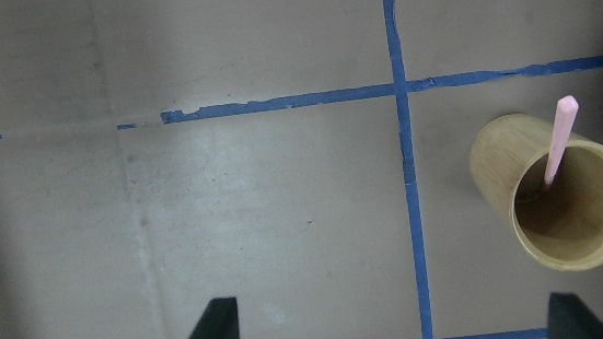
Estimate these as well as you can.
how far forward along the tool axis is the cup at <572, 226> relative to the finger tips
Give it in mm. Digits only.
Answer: 196
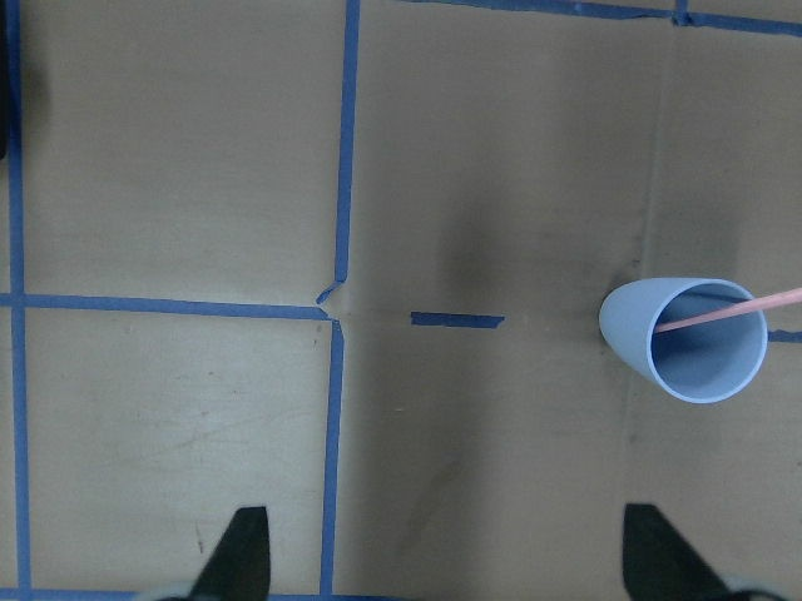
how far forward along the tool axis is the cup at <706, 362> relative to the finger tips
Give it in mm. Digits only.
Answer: 245
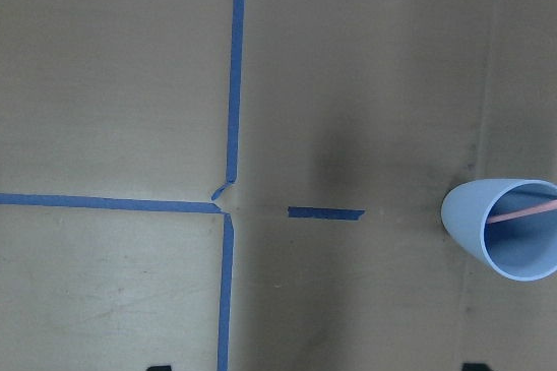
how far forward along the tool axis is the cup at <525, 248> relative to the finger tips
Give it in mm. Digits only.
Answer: 246
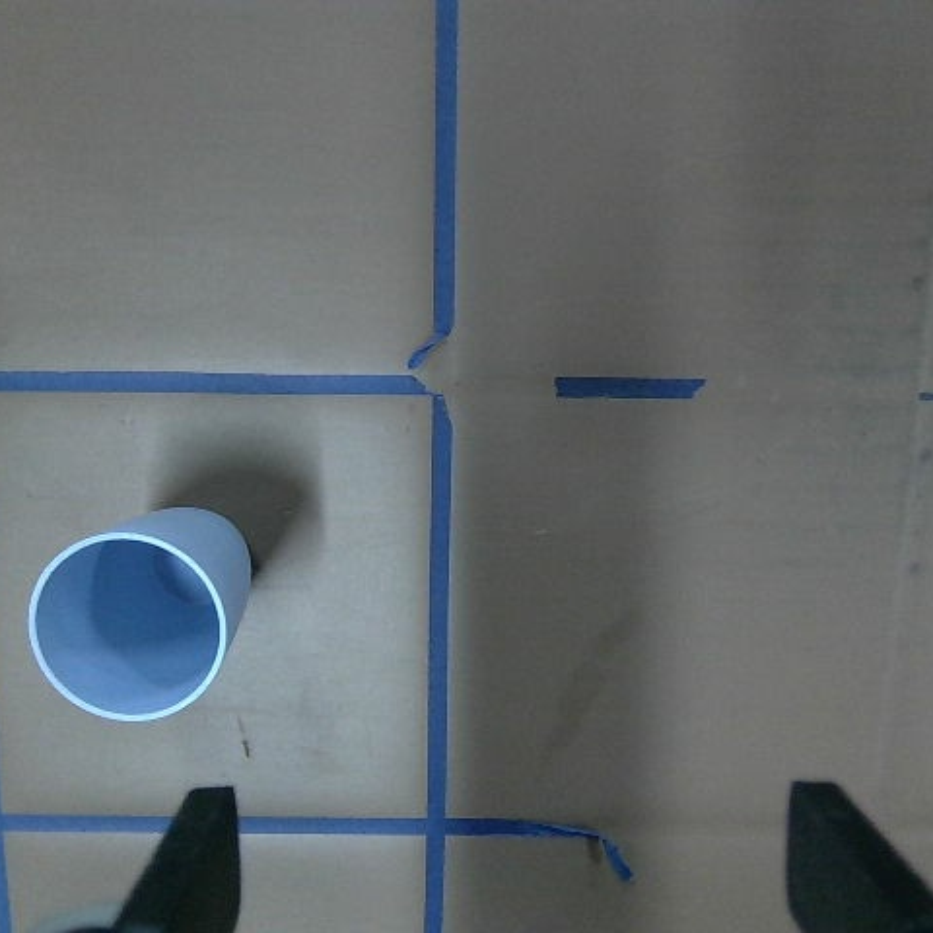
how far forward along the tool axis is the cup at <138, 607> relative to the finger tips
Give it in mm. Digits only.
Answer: 278
